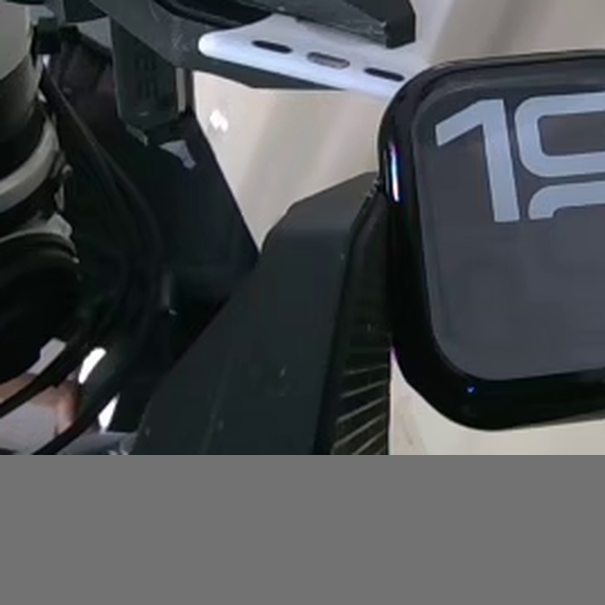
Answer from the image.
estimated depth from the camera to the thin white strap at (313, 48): 4 in
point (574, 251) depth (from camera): 4 in
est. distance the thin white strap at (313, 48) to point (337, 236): 1 in
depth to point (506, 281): 4 in
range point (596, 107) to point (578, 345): 1 in
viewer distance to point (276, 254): 3 in
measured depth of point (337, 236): 3 in
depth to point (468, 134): 4 in
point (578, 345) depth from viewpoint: 3 in
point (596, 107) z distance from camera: 4 in
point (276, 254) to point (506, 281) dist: 1 in
